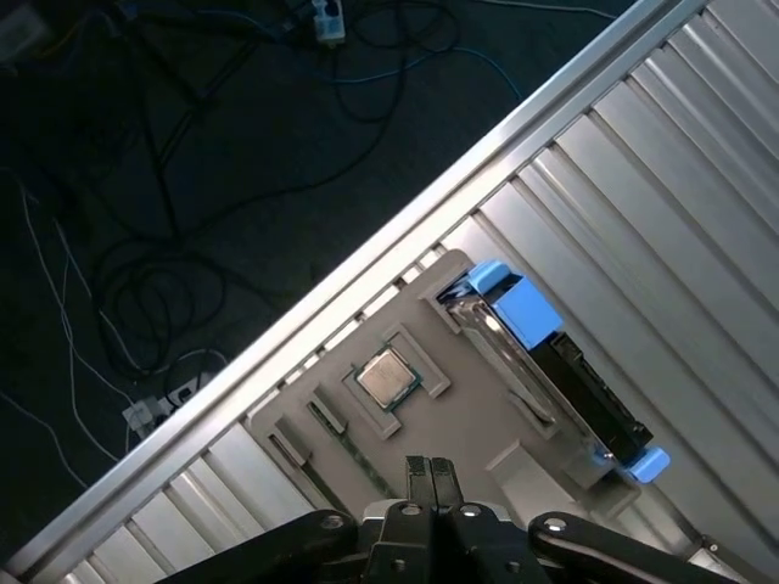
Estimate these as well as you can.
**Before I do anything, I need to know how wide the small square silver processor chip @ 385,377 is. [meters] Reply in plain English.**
The span of the small square silver processor chip @ 385,377 from edge to edge is 0.033 meters.

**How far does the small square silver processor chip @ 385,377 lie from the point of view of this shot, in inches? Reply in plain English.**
The small square silver processor chip @ 385,377 is at a depth of 13.8 inches.

